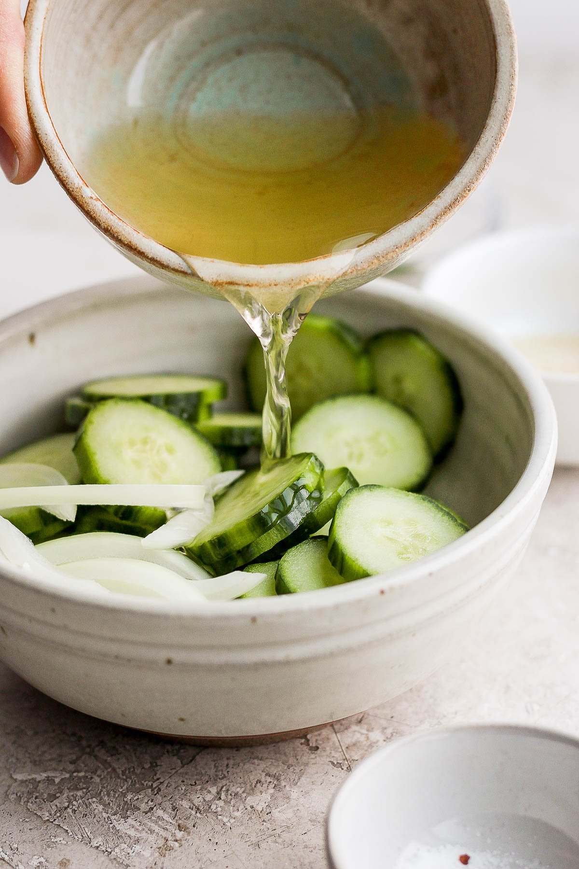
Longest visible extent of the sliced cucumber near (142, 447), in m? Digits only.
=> 0.043
